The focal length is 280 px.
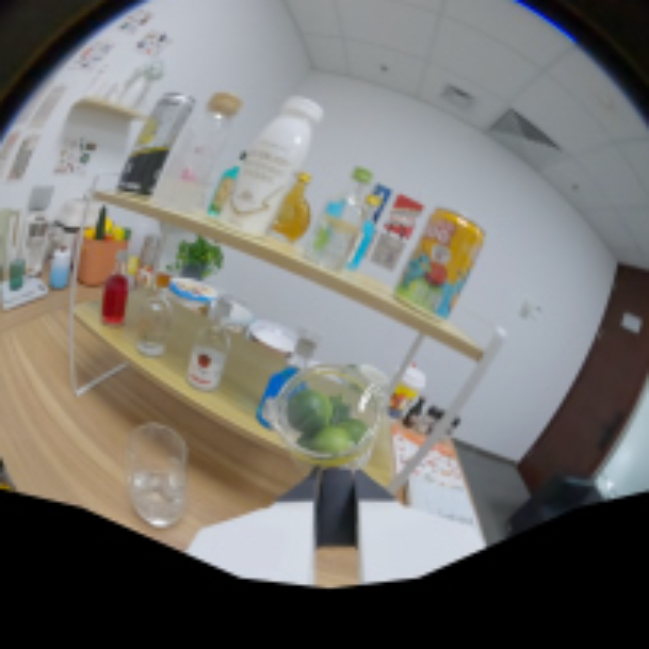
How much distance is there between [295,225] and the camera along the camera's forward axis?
330mm

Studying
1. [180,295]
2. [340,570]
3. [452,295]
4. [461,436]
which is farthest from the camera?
[461,436]

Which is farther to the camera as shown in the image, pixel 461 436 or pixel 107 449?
pixel 461 436

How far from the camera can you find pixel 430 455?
2.011 feet

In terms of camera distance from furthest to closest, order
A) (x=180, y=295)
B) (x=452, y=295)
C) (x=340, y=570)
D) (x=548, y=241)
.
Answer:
(x=548, y=241)
(x=180, y=295)
(x=340, y=570)
(x=452, y=295)

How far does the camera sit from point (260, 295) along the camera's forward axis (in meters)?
2.17

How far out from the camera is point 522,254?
1.78 m

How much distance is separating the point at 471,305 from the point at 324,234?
205.9 cm

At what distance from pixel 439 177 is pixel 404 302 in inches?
80.47

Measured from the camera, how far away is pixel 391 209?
185.9 centimetres

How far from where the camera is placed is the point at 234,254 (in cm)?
212.2

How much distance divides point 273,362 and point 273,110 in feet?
7.03

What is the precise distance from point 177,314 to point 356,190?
0.34 meters

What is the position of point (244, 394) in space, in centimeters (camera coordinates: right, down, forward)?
(-9.3, 8.1, 30.7)

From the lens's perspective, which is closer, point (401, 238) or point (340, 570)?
point (340, 570)

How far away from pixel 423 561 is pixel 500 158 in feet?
8.40

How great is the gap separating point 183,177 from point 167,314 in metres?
0.15

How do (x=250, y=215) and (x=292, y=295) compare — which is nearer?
(x=250, y=215)

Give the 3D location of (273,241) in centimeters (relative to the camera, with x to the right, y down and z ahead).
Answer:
(-5.5, -9.0, 28.9)

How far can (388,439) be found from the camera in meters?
0.34

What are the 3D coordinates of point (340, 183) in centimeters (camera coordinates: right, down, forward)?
(11.4, -104.5, 188.3)

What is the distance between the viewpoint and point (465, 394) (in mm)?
210

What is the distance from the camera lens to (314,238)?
0.23 m
